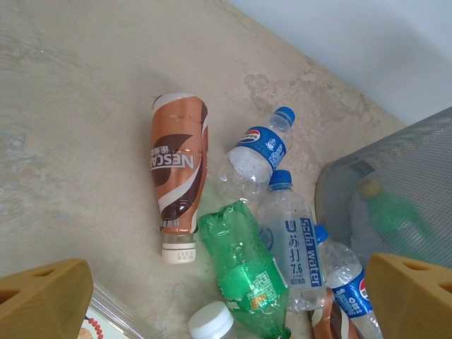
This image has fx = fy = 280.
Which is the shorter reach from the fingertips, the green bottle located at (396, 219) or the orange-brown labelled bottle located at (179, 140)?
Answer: orange-brown labelled bottle
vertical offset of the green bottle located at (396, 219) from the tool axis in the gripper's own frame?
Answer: down: 0.120 m
